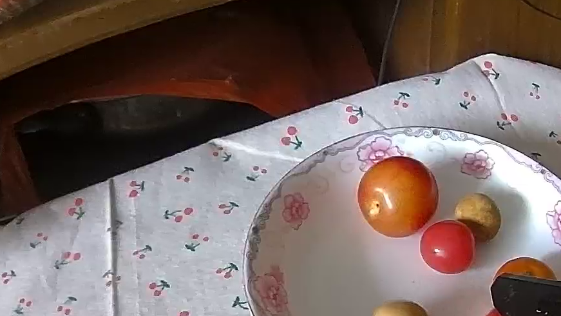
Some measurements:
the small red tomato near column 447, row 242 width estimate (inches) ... 1
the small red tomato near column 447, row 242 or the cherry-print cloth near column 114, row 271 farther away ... cherry-print cloth
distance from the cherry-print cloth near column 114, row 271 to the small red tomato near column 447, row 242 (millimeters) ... 191
